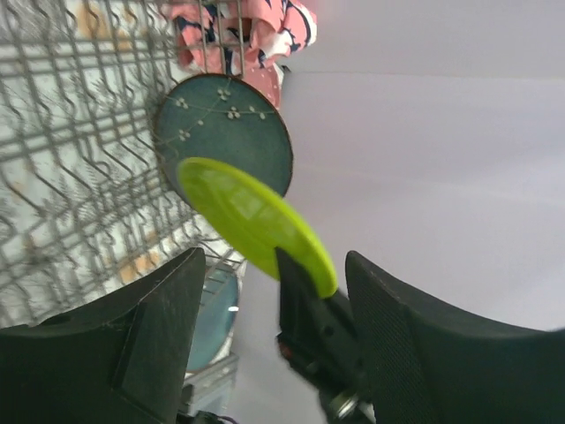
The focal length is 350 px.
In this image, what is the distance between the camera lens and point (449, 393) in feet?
0.199

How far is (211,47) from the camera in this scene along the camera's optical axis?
0.525 meters

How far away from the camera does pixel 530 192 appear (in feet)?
2.253

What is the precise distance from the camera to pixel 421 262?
2.463 ft

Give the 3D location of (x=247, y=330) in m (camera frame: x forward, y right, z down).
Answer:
(0.881, -0.071, 0.294)

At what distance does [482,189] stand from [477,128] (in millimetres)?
132

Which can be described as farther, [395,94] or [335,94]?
[335,94]

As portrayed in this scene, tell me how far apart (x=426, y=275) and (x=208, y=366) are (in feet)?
1.696

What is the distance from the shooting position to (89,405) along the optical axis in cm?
6.4

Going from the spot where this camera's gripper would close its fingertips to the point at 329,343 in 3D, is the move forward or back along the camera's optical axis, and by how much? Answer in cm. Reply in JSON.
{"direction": "forward", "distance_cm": 10.1}

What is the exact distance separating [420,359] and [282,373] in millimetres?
848

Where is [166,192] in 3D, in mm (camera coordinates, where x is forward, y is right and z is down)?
(541, -171, -36)

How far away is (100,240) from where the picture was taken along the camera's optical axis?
446 millimetres

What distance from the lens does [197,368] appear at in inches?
27.28

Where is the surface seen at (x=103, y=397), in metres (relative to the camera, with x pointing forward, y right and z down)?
(0.067, -0.034, 0.036)

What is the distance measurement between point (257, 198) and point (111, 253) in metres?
0.312

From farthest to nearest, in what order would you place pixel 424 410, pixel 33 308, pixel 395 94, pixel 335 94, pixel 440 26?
pixel 335 94, pixel 395 94, pixel 440 26, pixel 33 308, pixel 424 410

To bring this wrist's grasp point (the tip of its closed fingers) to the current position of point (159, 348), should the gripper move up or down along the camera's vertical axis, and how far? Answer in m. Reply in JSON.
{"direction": "down", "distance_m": 0.019}

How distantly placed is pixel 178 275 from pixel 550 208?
79.9 centimetres

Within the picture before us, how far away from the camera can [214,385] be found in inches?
31.72

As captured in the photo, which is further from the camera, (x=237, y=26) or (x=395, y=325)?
(x=237, y=26)

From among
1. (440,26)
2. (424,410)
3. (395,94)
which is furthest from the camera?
(395,94)

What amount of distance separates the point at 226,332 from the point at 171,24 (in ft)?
1.949

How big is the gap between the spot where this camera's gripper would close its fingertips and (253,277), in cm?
75.3

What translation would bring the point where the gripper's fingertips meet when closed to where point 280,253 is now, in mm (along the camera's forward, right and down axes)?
(130, 5, 13)

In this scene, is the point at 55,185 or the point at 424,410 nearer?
the point at 424,410

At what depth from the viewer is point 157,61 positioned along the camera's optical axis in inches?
18.85
